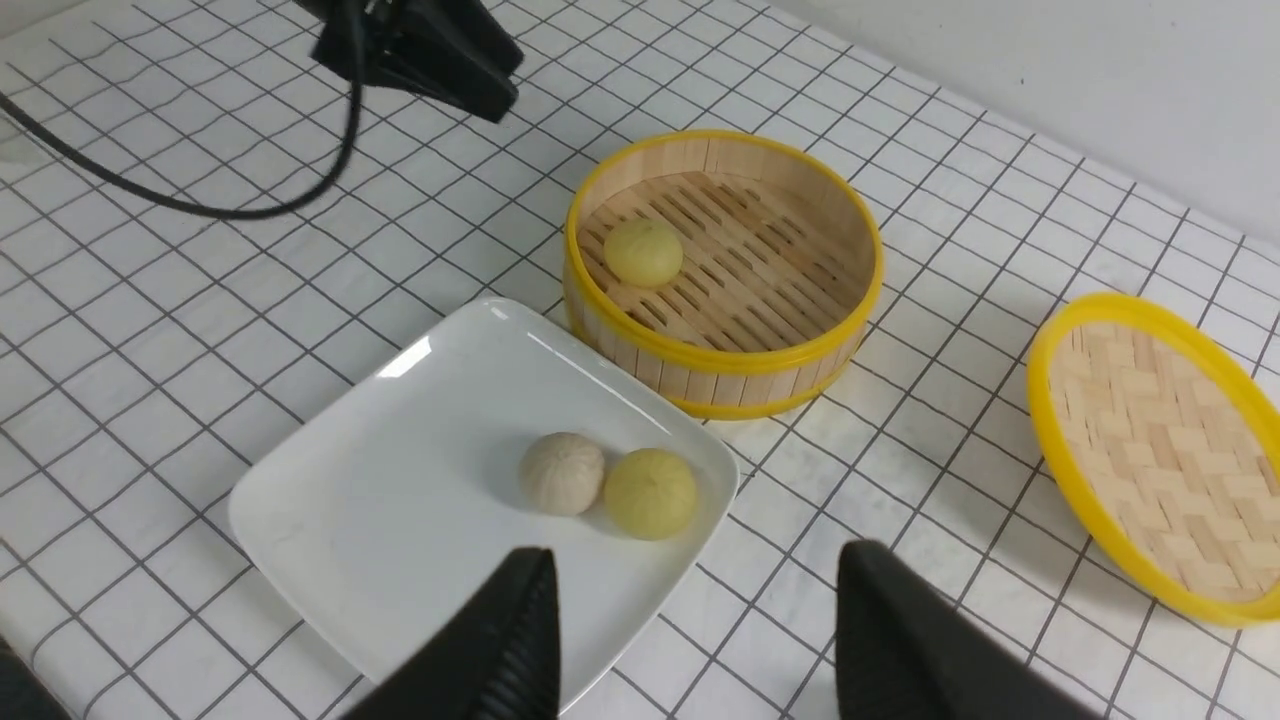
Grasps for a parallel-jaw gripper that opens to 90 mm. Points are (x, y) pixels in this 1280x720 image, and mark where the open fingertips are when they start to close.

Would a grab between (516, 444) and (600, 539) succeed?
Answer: Yes

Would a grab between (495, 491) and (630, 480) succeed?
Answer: No

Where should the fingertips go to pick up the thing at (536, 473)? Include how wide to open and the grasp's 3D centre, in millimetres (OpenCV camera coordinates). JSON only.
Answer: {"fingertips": [[517, 514], [607, 456]], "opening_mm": 68, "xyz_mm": [-59, 67, 560]}

